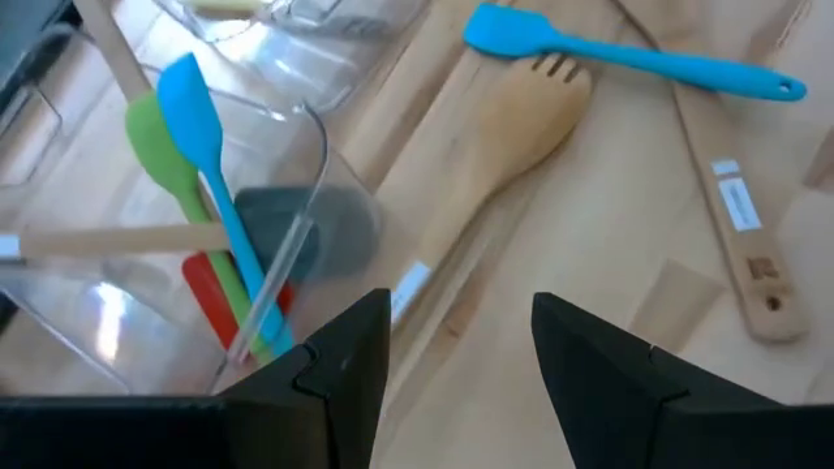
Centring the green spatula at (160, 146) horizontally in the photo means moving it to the right.
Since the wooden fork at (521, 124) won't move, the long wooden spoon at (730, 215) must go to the left in the image to meet it.
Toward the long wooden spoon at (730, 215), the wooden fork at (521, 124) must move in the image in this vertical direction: down.
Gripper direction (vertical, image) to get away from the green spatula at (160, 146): down.
